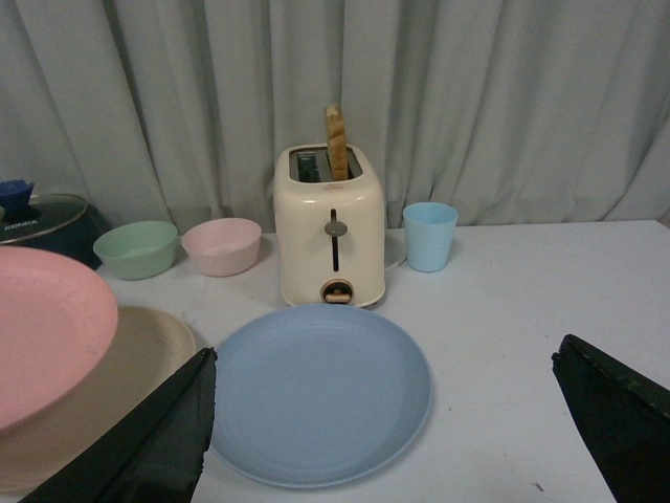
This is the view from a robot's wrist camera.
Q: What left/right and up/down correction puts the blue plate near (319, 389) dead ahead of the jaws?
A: Left by 25 mm, then down by 260 mm.
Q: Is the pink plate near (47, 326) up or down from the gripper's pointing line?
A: Down.
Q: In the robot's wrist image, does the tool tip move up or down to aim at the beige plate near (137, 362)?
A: Down.
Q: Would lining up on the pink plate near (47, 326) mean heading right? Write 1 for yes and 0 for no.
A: 0
